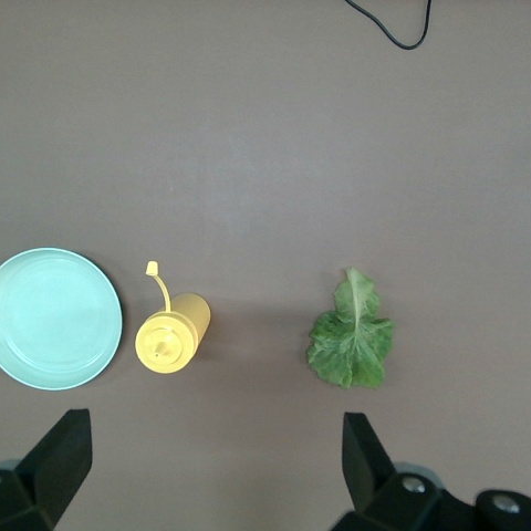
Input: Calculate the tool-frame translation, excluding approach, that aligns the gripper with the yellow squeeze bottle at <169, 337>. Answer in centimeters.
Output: left: 7 centimeters, then down: 4 centimeters
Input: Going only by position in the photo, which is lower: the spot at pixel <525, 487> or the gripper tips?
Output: the spot at pixel <525, 487>
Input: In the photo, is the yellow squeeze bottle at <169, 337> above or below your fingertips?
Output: above
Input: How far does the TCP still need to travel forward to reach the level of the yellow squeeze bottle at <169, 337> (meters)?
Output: 0.27 meters
